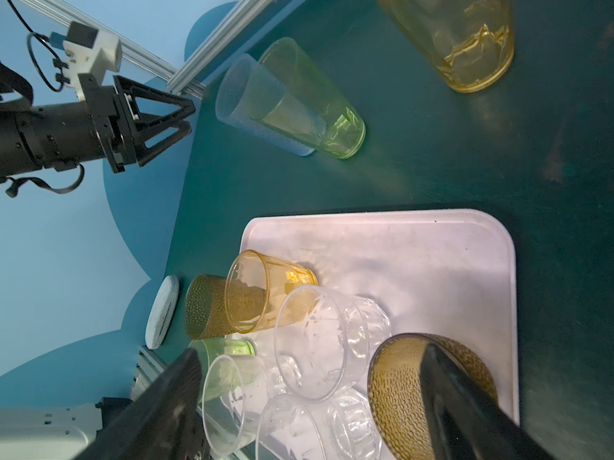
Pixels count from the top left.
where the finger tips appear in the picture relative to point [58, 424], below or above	above
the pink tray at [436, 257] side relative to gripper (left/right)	right
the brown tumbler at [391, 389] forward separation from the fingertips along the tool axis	5.4 cm
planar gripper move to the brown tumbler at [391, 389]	6.4 cm to the right, 10.7 cm down
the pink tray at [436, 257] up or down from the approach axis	down
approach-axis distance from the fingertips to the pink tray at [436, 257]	14.3 cm
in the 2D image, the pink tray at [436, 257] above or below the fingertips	above
